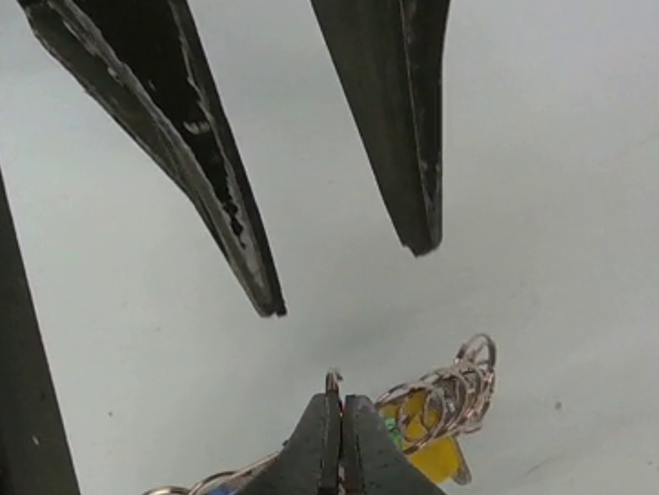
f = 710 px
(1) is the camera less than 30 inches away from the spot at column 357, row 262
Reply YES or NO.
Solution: YES
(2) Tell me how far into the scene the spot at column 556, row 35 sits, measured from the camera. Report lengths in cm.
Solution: That's 47.3 centimeters.
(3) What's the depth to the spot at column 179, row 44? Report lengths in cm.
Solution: Estimated at 11.6 centimeters.
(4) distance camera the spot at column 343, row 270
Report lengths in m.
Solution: Around 0.399 meters.
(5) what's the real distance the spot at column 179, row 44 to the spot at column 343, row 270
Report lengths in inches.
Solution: It comes to 11.3 inches.
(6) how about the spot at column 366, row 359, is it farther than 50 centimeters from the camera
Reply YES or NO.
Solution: NO
